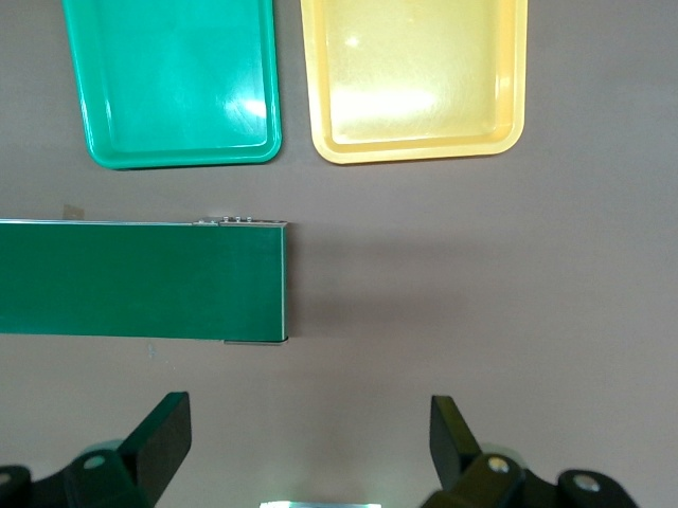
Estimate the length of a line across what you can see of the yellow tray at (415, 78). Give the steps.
Actual span ≈ 26.5 cm
Edges: (308, 82), (523, 82)
Span in pixels = 523 - 308 = 215 px
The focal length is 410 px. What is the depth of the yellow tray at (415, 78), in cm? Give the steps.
Distance = focal length * actual span / span in pixels = 410 * 26.5 / 215 = 50.5 cm
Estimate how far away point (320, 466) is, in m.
0.647
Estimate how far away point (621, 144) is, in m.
0.533
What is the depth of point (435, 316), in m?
0.590
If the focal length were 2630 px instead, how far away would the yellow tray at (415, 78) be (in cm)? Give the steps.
Distance = focal length * actual span / span in pixels = 2630 * 26.5 / 215 = 324.2 cm
